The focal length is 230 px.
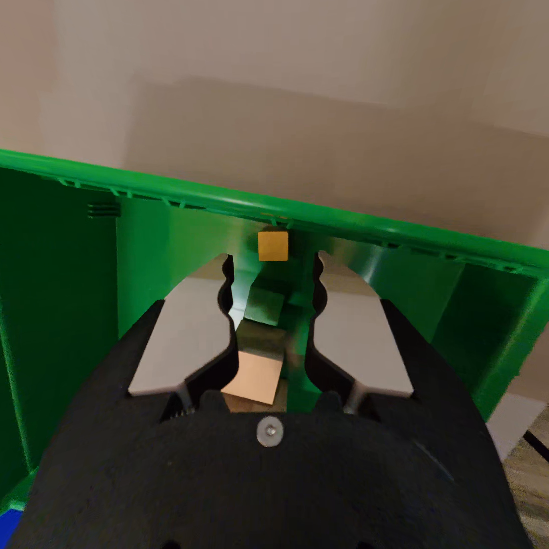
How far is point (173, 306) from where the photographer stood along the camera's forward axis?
90 mm

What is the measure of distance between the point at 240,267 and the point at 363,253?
9.4cm

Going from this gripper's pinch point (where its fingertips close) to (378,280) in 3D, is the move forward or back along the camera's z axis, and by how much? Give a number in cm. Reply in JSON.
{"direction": "forward", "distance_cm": 3.0}

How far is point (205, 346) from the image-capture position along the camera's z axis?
7.3 cm

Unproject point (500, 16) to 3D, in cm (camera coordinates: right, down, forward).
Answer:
(12.6, -14.3, 12.8)

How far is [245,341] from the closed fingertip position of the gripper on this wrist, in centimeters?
6.5

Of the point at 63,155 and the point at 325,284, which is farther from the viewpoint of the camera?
the point at 63,155

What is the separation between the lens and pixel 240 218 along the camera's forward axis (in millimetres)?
172

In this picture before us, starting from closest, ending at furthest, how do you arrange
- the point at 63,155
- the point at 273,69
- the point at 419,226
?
1. the point at 419,226
2. the point at 273,69
3. the point at 63,155

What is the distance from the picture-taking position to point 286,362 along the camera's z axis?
20.2 cm

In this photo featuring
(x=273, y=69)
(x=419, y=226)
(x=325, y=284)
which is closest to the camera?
(x=419, y=226)

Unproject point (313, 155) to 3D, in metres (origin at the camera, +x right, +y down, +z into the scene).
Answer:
(0.027, -0.081, 0.157)

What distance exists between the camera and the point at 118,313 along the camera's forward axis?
20.5 cm

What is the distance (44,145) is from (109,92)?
6.7 centimetres

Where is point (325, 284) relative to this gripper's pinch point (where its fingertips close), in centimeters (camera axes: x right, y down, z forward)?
(2.3, 1.4, -4.4)

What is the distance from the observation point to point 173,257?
0.185 metres

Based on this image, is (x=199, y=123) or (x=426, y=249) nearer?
(x=426, y=249)

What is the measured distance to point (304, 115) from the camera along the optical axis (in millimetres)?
151

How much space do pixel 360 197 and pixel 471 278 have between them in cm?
9.4

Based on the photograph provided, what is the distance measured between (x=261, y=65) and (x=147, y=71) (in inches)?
3.01

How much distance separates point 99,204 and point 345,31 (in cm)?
19.1

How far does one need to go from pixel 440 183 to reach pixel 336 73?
0.097 m

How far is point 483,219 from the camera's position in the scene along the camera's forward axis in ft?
0.517

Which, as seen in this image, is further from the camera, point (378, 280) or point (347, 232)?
point (378, 280)

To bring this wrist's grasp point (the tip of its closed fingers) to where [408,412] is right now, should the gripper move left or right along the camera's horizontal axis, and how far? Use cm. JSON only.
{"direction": "right", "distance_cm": 3.4}

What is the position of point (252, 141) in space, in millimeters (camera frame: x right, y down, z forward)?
(-15, -91, 158)

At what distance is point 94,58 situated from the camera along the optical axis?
0.153m
